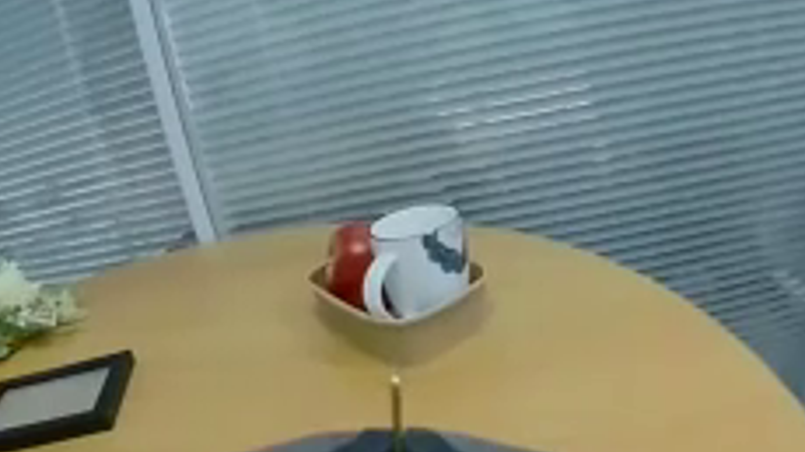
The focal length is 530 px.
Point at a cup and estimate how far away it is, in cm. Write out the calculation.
Pixel: (421, 268)
Edges: (372, 262), (467, 262)
Size in pixels = 467 - 372 = 95 px
Actual size ≈ 7.4 cm
Depth = focal length × actual size / size in pixels = 530 × 7.4 / 95 = 41.3 cm
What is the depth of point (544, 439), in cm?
30.0
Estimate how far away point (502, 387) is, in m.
0.357
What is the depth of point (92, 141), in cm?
82.5
